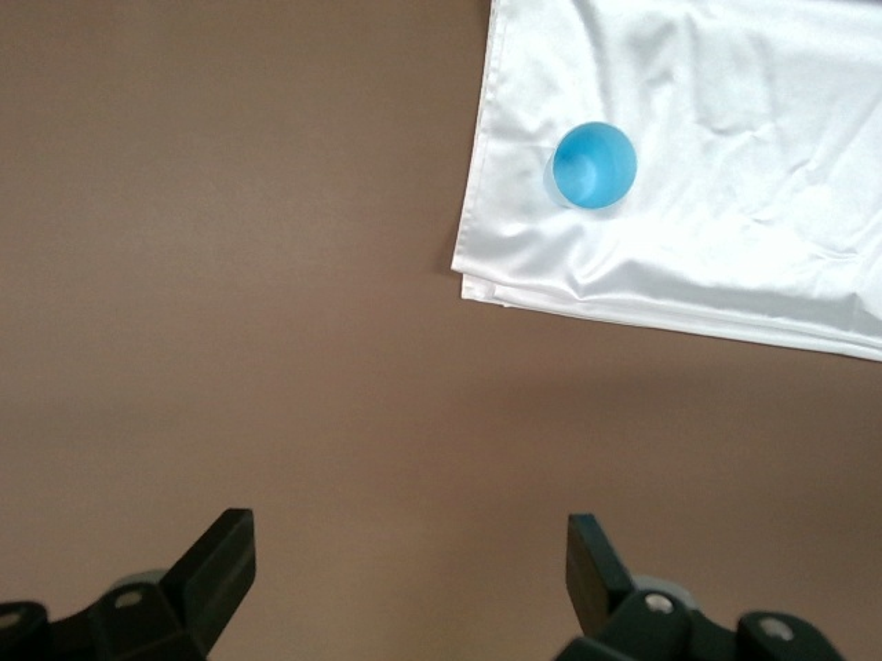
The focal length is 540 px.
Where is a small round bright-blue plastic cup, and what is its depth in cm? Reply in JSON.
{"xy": [596, 159], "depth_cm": 53.2}
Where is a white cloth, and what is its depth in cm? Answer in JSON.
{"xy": [742, 234], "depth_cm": 55.9}
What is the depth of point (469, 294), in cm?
56.2
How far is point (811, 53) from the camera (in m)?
0.535
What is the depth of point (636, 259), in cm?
55.6
